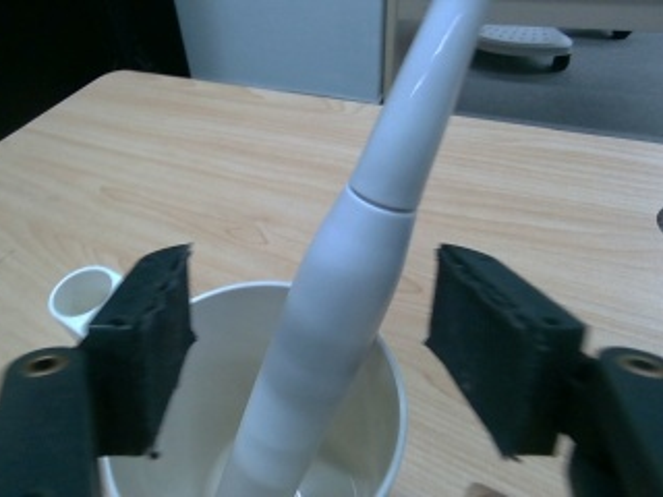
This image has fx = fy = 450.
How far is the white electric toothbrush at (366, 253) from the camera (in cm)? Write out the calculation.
Physical span ~ 2.0 cm
Opposite edges: (318, 233), (400, 268)
Span in pixels = sqrt((400 - 318)**2 + (268 - 233)**2) = 89 px
Distance from the camera = focal length * physical span / span in pixels = 450 * 2.0 / 89 = 10.1 cm
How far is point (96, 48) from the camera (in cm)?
135.7
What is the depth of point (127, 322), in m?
0.068
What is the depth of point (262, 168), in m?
0.350
